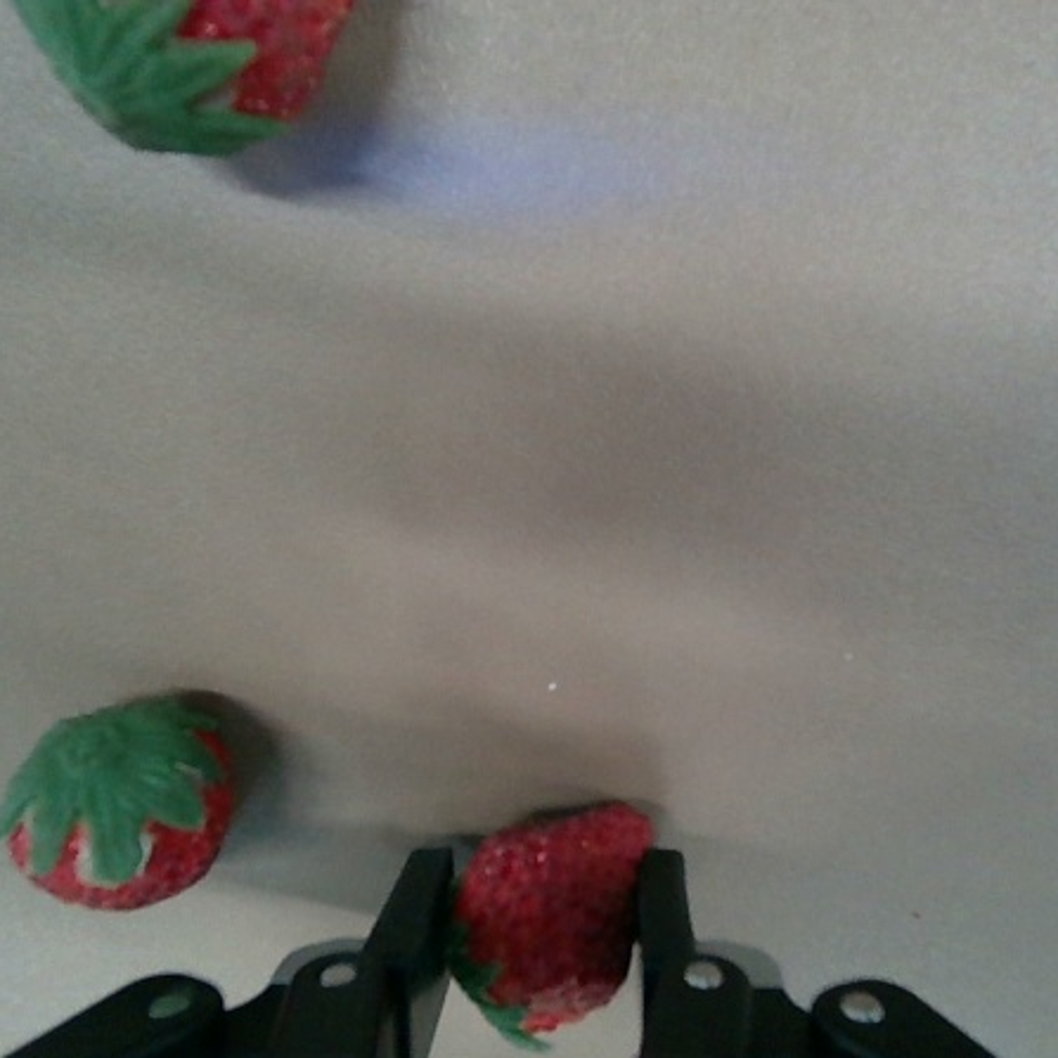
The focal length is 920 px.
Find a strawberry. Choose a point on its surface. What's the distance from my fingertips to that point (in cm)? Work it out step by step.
Where the fingertips would meet: pixel (549, 905), depth ≈ 16.4 cm
Strawberry: pixel (121, 798), depth ≈ 12.7 cm
Ahead = object depth − fingertip depth = 12.7 − 16.4 = -3.7 cm
Right of the fingertips ≈ -5.7 cm
Down from the fingertips ≈ -2.8 cm
Distance = √(ahead² + right² + down²) = √((-3.7)² + (-5.7)² + (-2.8)²) = 7.3 cm
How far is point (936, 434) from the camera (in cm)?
12.9
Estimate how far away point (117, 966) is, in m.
0.17
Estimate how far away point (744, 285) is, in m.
0.12
